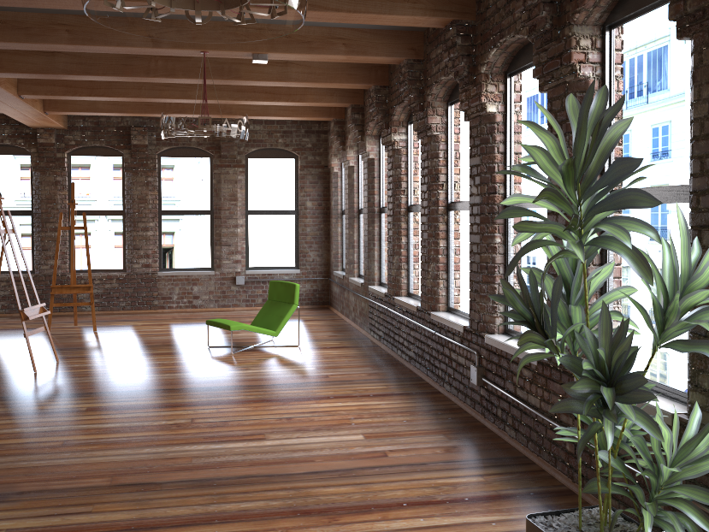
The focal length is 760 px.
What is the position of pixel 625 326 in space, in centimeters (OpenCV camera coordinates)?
(102, 23, 284)

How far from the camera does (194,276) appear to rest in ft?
43.2

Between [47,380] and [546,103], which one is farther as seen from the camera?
[47,380]

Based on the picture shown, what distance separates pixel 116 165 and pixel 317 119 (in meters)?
3.79

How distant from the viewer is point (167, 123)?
22.0 ft

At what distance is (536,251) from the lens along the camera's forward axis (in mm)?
5300

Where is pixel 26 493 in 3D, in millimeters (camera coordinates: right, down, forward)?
(-1895, 1317, 4458)

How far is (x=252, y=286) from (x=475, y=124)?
8.02 metres

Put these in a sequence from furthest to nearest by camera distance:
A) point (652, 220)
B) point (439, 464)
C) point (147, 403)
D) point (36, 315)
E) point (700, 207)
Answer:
point (36, 315), point (147, 403), point (439, 464), point (652, 220), point (700, 207)

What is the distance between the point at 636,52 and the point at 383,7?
87.9 inches

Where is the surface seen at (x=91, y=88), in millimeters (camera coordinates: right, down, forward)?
(-3295, -2222, 9465)

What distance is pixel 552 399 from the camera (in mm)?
4721

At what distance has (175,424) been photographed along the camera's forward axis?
5.92m

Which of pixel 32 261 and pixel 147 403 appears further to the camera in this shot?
pixel 32 261

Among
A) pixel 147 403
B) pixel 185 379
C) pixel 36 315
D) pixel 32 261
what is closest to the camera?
pixel 147 403

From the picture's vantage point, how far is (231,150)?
512 inches

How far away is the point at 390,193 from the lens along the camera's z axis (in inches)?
349

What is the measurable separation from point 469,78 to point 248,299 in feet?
27.1

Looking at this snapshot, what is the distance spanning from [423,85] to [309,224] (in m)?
6.47

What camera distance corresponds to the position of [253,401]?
6645 mm

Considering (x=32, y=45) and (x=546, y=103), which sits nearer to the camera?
(x=546, y=103)

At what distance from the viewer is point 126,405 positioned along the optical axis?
6524mm

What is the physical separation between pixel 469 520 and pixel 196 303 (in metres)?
9.80
